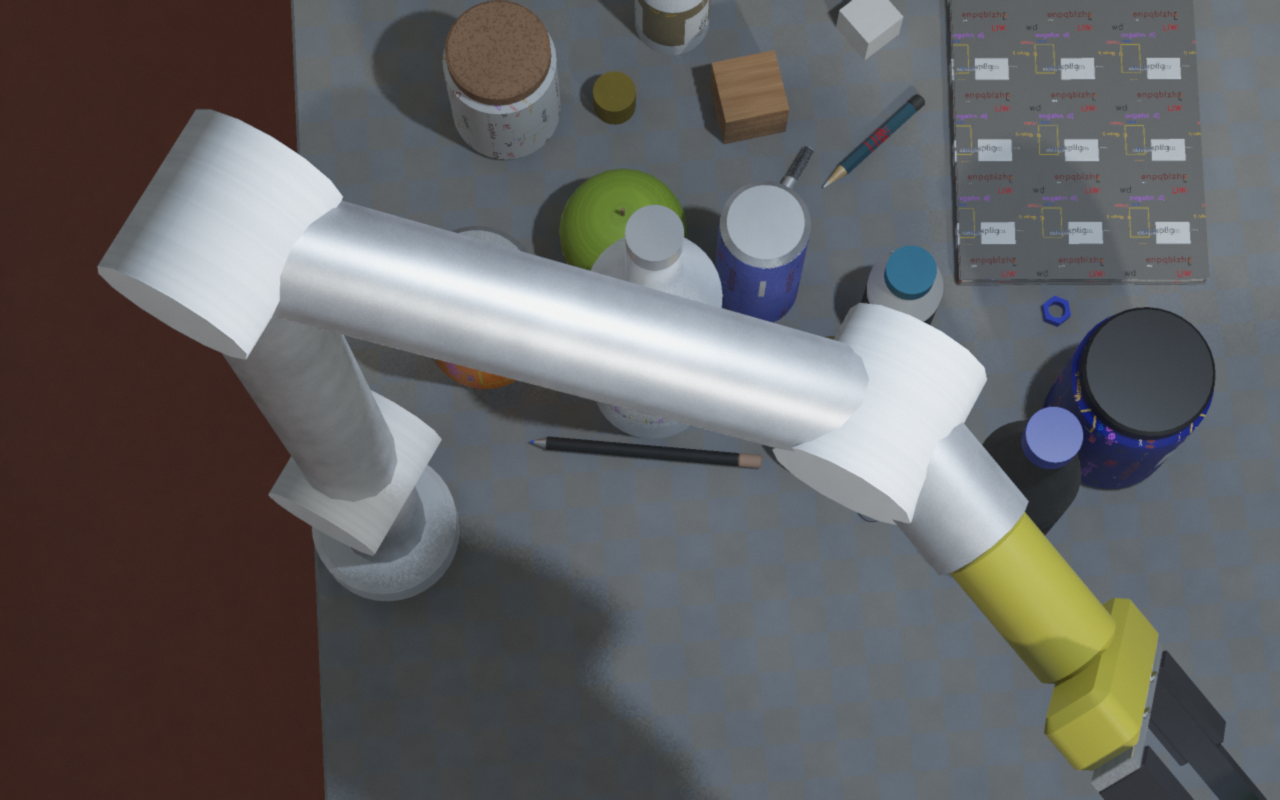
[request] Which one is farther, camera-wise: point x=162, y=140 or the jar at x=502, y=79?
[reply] Point x=162, y=140.
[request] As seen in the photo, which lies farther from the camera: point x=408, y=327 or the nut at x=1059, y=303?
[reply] The nut at x=1059, y=303.
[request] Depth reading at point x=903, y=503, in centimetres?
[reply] 105 cm.
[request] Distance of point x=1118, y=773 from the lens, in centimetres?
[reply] 105 cm.
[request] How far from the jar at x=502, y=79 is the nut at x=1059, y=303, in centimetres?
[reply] 38 cm.
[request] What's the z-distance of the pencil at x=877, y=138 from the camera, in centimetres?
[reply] 159 cm.
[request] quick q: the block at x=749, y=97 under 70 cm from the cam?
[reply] No.
